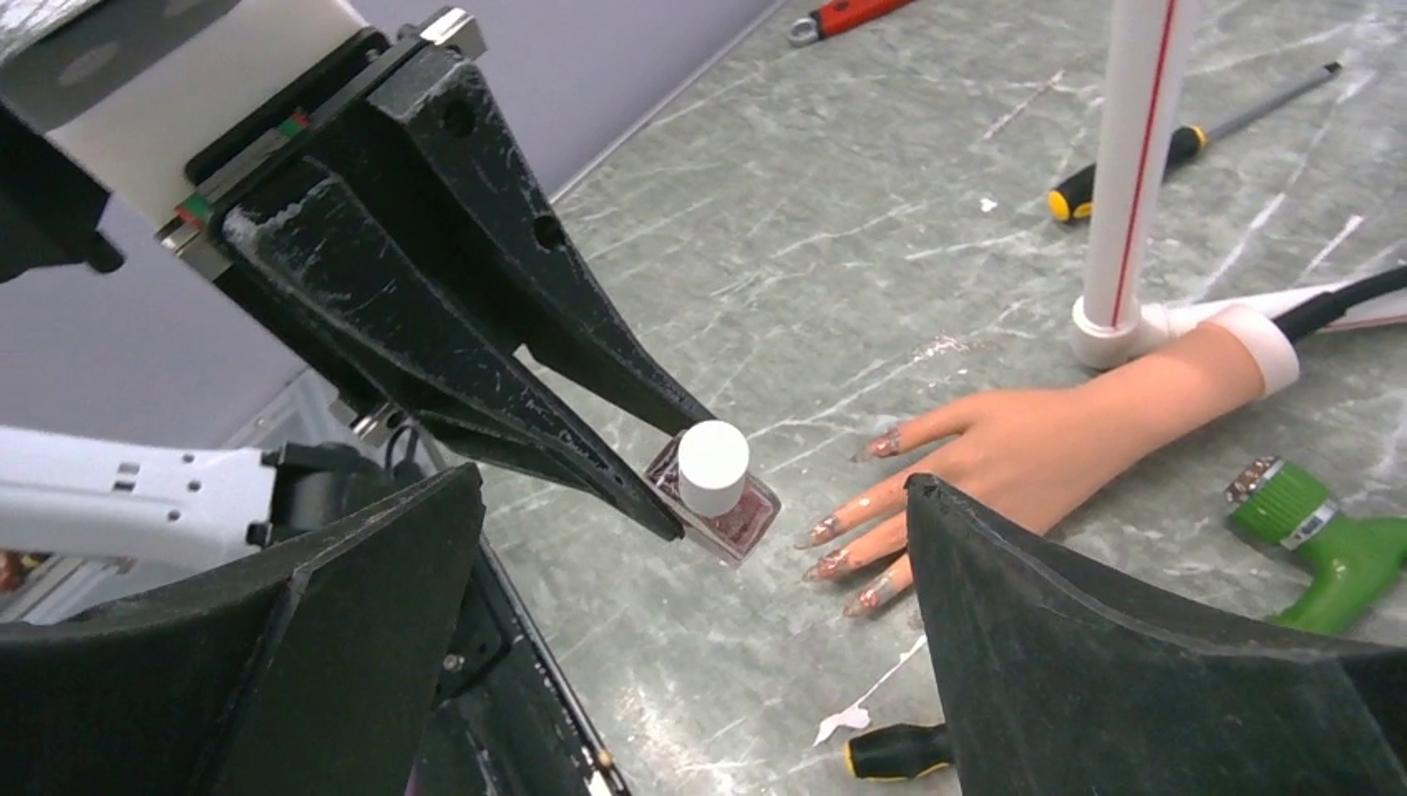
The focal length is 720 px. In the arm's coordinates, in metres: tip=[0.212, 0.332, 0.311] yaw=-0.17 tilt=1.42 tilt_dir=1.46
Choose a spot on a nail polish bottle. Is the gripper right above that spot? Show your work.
Nail polish bottle: at (725, 504)
Spot straight below the gripper: (698, 494)
Offset right in the picture ≈ -0.001 m
Offset up in the picture ≈ 0.005 m
Picture right, in the arm's axes = (cos(yaw), sin(yaw)) = (cos(-0.17), sin(-0.17)) = (0.986, -0.169)
Picture up, in the arm's axes = (-sin(yaw), cos(yaw)) = (0.169, 0.986)
Move = offset right · picture right + offset up · picture up = -0.001 · (0.986, -0.169) + 0.005 · (0.169, 0.986) = (0.000, 0.005) m
Target = tip + move = (0.212, 0.332) + (0.000, 0.005) = (0.212, 0.337) m
Distance to move = √(0.000² + 0.005²) = 0.005 m
Lined up (within 0.02 m)? 0.005 < 0.02, so yes
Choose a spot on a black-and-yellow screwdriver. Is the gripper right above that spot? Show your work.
Black-and-yellow screwdriver: at (1072, 198)
Spot straight below the gripper: (698, 494)
Offset right in the picture ≈ 0.144 m
Offset up in the picture ≈ 0.289 m
Picture right, in the arm's axes = (cos(yaw), sin(yaw)) = (cos(-0.17), sin(-0.17)) = (0.986, -0.169)
Picture up, in the arm's axes = (-sin(yaw), cos(yaw)) = (0.169, 0.986)
Move = offset right · picture right + offset up · picture up = 0.144 · (0.986, -0.169) + 0.289 · (0.169, 0.986) = (0.191, 0.261) m
Target = tip + move = (0.212, 0.332) + (0.191, 0.261) = (0.403, 0.593) m
Distance to move = √(0.191² + 0.261²) = 0.323 m
Lined up (within 0.02 m)? 0.323 ≥ 0.02, so no
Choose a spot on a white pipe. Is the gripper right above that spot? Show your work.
White pipe: at (1130, 136)
Spot straight below the gripper: (698, 494)
Offset right in the picture ≈ 0.134 m
Offset up in the picture ≈ 0.169 m
Picture right, in the arm's axes = (cos(yaw), sin(yaw)) = (cos(-0.17), sin(-0.17)) = (0.986, -0.169)
Picture up, in the arm's axes = (-sin(yaw), cos(yaw)) = (0.169, 0.986)
Move = offset right · picture right + offset up · picture up = 0.134 · (0.986, -0.169) + 0.169 · (0.169, 0.986) = (0.161, 0.144) m
Target = tip + move = (0.212, 0.332) + (0.161, 0.144) = (0.373, 0.476) m
Distance to move = √(0.161² + 0.144²) = 0.216 m
Lined up (within 0.02 m)? 0.216 ≥ 0.02, so no
